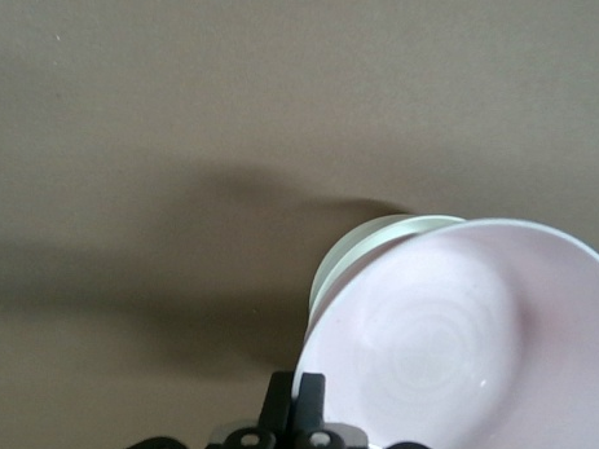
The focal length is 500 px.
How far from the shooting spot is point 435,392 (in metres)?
0.210

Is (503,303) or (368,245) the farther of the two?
(368,245)

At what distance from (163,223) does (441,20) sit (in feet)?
0.578

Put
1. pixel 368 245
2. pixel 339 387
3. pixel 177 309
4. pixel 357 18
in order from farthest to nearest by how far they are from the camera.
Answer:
pixel 177 309
pixel 357 18
pixel 368 245
pixel 339 387

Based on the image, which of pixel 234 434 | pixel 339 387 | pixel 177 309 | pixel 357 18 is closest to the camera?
pixel 234 434

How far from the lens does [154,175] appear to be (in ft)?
0.819

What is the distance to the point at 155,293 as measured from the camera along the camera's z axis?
264mm

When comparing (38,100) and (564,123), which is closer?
(38,100)

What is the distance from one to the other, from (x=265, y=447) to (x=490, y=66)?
0.232 meters

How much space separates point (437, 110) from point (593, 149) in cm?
10.5

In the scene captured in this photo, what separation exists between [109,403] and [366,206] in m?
0.177

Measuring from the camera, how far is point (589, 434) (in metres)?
0.169

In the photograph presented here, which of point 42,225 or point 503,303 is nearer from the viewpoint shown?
point 503,303

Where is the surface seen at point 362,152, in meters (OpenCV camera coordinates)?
(0.034, -0.038, 0.266)

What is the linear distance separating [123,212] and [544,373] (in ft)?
0.667

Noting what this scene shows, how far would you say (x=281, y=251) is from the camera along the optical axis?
10.72 inches

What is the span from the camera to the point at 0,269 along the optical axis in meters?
0.248

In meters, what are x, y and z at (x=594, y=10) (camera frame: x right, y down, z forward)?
(0.164, -0.118, 0.269)

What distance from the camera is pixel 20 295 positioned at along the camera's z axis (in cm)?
25.3

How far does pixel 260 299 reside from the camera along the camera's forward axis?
276 mm

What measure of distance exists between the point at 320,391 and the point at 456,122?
180 millimetres

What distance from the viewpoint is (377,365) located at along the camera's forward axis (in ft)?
0.673

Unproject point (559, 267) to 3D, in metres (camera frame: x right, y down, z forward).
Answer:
(0.091, 0.015, 0.169)
